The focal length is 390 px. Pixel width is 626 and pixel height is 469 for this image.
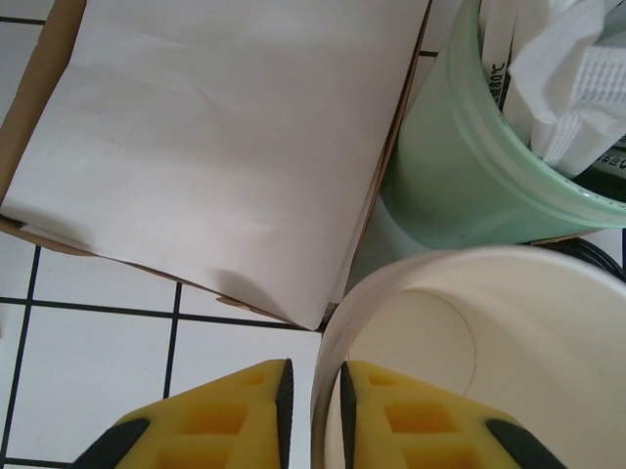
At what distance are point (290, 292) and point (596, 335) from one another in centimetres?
13.6

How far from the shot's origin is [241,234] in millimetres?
221

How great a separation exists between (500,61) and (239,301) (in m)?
0.166

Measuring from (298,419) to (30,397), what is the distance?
176 millimetres

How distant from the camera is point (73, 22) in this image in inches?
9.19

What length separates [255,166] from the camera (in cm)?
22.4

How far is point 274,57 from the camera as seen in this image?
0.750ft

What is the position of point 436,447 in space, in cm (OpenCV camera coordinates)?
(1.9, 3.2, 5.9)

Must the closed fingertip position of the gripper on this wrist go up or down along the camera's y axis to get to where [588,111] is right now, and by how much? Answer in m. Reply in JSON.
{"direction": "up", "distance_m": 0.055}

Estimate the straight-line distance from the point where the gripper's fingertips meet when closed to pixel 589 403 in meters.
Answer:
0.087

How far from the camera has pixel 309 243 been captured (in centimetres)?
21.4

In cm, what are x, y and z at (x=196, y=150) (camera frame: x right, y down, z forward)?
(-6.7, -5.0, 22.6)

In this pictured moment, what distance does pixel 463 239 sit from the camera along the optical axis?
0.673 ft

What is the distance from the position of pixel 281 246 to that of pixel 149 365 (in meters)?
0.125

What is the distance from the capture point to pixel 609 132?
72 mm

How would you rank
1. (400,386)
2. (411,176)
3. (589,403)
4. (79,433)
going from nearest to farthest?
(400,386), (589,403), (411,176), (79,433)

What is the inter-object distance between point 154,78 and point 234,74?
4.8 centimetres

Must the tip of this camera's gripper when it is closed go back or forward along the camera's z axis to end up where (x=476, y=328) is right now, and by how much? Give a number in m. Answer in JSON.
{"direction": "forward", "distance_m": 0.058}

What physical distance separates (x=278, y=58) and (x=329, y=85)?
0.115 feet

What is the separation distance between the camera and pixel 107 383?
0.824 feet

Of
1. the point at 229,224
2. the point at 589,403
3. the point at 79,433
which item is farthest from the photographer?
the point at 79,433

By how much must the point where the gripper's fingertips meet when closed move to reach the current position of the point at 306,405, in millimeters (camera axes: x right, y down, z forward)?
(-4, 75, 157)

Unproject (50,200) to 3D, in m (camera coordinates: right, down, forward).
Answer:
(-0.152, -0.021, 0.223)

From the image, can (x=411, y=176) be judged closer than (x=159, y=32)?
Yes

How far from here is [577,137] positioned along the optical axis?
83 mm

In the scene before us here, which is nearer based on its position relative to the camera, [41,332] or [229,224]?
[229,224]

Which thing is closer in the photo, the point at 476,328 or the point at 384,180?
the point at 476,328
